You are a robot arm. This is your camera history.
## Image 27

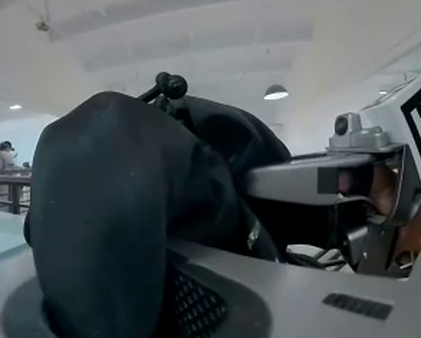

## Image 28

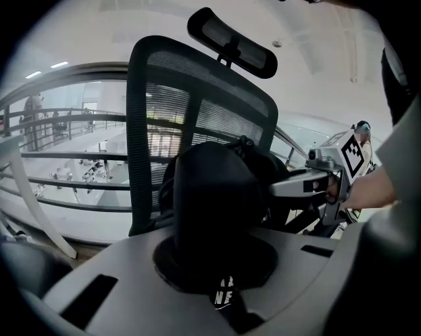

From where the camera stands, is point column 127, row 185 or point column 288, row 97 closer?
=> Point column 127, row 185
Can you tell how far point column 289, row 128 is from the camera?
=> 12.8 ft
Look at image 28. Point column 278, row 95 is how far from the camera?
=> 8.5 ft
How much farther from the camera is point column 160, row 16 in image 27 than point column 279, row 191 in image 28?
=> 10.4 ft
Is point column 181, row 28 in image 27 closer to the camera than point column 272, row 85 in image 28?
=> No
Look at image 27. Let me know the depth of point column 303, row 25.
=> 14.0 ft
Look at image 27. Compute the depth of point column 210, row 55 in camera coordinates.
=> 15.9 ft
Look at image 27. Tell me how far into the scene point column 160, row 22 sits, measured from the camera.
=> 11.6 ft
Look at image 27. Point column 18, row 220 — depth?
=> 3.4 ft
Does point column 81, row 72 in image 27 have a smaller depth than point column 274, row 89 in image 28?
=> No
